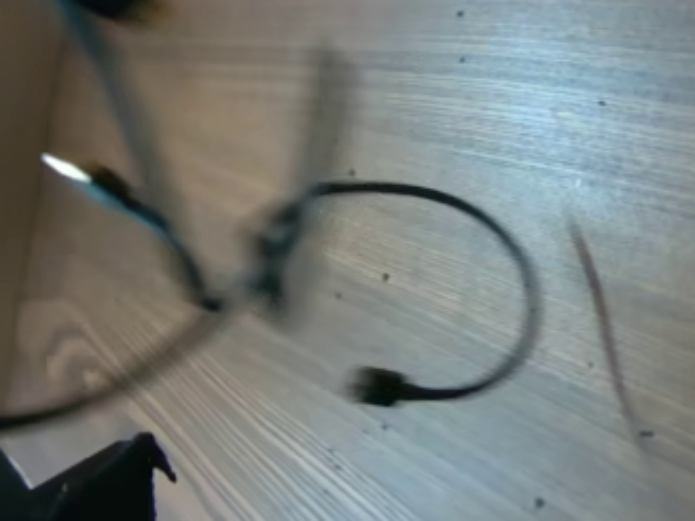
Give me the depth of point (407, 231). 0.444 meters
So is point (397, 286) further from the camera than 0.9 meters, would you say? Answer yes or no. No
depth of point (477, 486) 0.399 meters
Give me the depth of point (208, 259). 0.614 meters
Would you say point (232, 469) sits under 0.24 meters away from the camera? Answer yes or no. No
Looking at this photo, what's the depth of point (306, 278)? 0.517 meters
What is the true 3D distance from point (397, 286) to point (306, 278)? 0.092 meters
